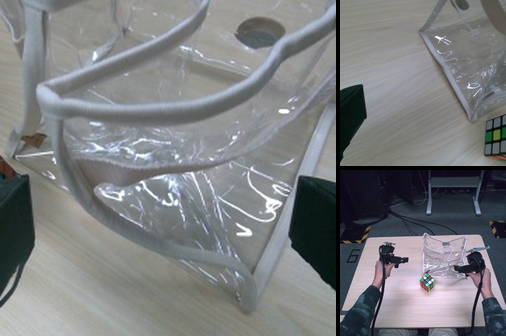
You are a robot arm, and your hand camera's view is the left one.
Need the farther of pixel x=30, y=308 and pixel x=211, y=146 from the camera.
a: pixel x=211, y=146
b: pixel x=30, y=308
=> a
Range to pixel x=314, y=114?
a: 11 centimeters
b: 29 centimeters
c: 18 centimeters
=> b
What is the range offset of pixel x=323, y=84 behind pixel x=217, y=280?
a: 7 centimeters
b: 2 centimeters
c: 11 centimeters
d: 4 centimeters
=> a
